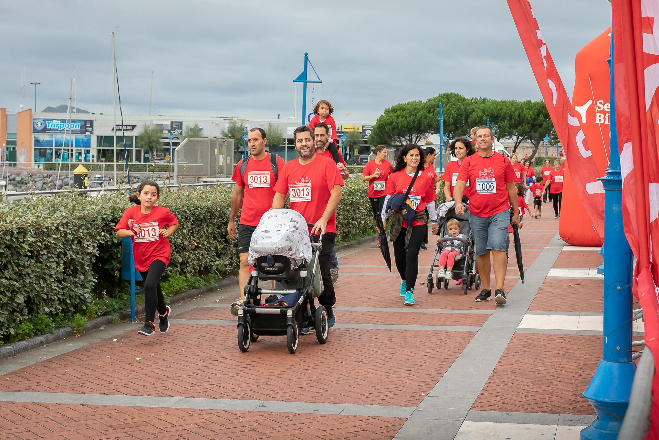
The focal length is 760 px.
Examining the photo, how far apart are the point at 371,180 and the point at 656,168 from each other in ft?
35.8

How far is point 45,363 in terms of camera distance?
6.70 meters

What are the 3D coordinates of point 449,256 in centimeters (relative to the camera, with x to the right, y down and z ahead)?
(167, 50, 1059)

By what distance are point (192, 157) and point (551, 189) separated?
11995 mm

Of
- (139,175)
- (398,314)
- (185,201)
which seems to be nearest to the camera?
(398,314)

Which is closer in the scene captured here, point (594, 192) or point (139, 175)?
point (594, 192)

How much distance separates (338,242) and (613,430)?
12.7 meters

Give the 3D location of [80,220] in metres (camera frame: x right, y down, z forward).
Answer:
(-2.66, 0.00, 8.18)

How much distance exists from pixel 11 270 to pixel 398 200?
4552mm

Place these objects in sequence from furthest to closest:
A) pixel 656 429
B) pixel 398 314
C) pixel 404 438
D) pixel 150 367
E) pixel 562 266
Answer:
pixel 562 266 > pixel 398 314 > pixel 150 367 > pixel 404 438 > pixel 656 429

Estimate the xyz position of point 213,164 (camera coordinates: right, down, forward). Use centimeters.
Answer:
(-297, -142, 1953)

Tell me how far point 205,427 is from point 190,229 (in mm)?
6006

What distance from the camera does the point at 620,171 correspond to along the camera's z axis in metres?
4.24

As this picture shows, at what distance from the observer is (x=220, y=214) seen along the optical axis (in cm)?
1152

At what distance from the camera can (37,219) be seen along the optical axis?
7.47 metres

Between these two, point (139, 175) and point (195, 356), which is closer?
point (195, 356)

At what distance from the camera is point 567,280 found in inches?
455

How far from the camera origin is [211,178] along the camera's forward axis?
16.3 meters

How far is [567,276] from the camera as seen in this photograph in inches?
471

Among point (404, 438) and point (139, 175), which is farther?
point (139, 175)

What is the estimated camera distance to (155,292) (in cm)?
766

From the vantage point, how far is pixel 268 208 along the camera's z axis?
8359 mm

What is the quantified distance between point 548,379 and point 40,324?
480 cm
